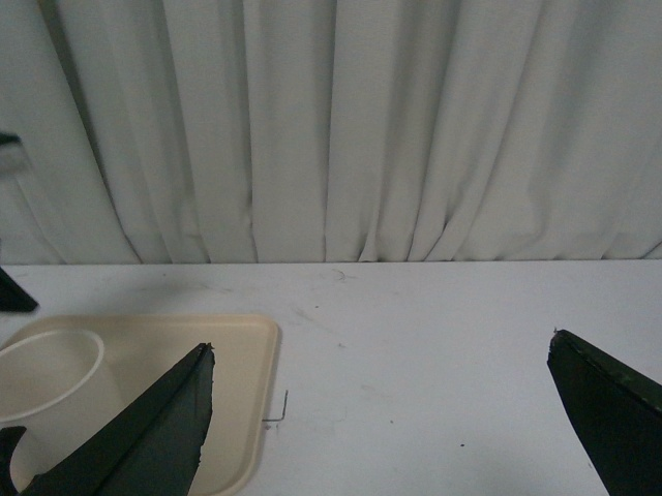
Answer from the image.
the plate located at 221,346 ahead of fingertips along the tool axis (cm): 27.3
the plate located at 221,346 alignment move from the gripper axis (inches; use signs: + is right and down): -5.2, 10.0
